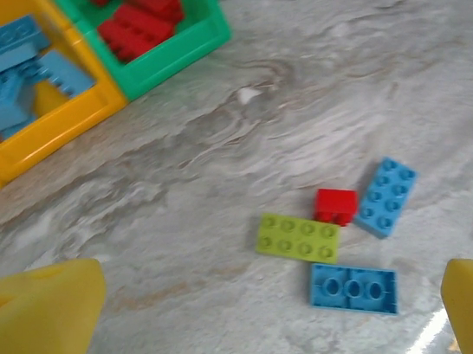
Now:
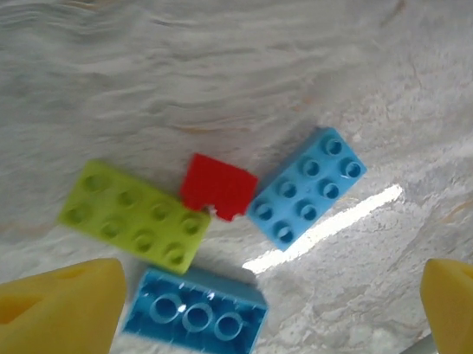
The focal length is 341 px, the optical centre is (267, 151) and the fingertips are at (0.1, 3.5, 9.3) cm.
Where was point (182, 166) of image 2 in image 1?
[309, 208]
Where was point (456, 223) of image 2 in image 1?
out of view
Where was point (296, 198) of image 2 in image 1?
[383, 199]
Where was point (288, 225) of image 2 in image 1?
[384, 216]
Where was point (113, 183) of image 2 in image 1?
[277, 221]
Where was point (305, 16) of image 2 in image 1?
[345, 109]
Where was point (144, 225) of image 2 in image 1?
[301, 240]
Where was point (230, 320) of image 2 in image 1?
[376, 285]
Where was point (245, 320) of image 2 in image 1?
[386, 283]
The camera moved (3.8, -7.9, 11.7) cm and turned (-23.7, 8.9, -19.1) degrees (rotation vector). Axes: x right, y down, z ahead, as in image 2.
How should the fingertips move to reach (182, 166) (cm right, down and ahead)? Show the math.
Match in image 1: (309, 208)
Lens distortion: small
Without the rotation = (309, 208) rotated by (23.7, -8.9, 19.1) degrees = (259, 69)
Parallax in y = 69 - 166 = -97 px
Pixels from centre = 69 - 151 = -82 px
Depth = (focal length * move down - pixels from centre * move ahead) / parallax = (341 * (-7.9) - (-82) * 11.7) / (-97) = (-2693.9 - (-959.4)) / (-97) = -1734.5 / (-97) = 17.9 cm
Right of the camera = (x - centre x) * depth / focal length = (182 - 267) * 17.9 / 341 = -4.5 cm
Down from the camera = (y - centre y) * depth / focal length = (166 - 151) * 17.9 / 341 = 0.8 cm
From the fingertips = (right, down, depth) - fingertips = (-4.5, 0.8, 17.9) - (0.1, 3.5, 9.3) = (-4.6, -2.7, 8.6) cm
Between the fingers? no
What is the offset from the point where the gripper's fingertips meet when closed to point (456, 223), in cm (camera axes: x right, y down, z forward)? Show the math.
Match in image 1: out of view, so can't triangulate
Estimated depth ~ 21.8 cm
Right of the camera ~ 12.2 cm
Down from the camera ~ 4.7 cm
From the fingertips = (right, down, depth) - fingertips = (12.2, 4.7, 21.8) - (0.1, 3.5, 9.3) = (12.1, 1.2, 12.5) cm
Between the fingers? no
